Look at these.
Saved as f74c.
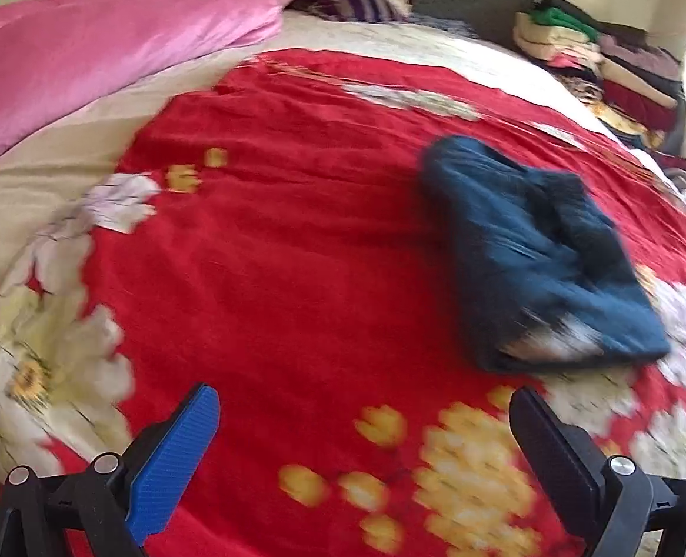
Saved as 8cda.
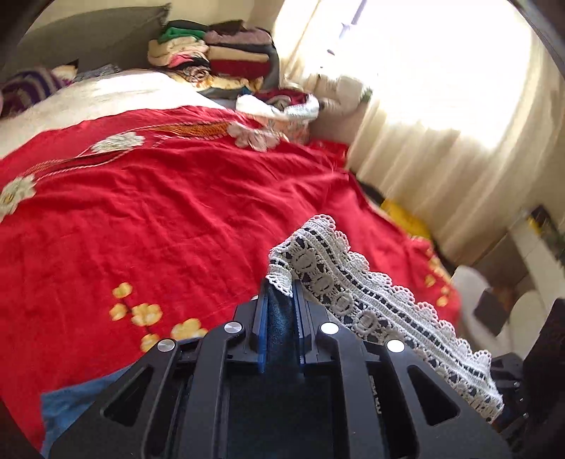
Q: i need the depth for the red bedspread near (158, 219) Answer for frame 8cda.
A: Approximately 20.1 cm
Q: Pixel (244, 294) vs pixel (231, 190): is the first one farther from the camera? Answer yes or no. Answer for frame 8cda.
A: No
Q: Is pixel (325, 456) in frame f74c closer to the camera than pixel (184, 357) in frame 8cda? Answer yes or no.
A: No
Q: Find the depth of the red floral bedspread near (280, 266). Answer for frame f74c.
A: Approximately 21.2 cm
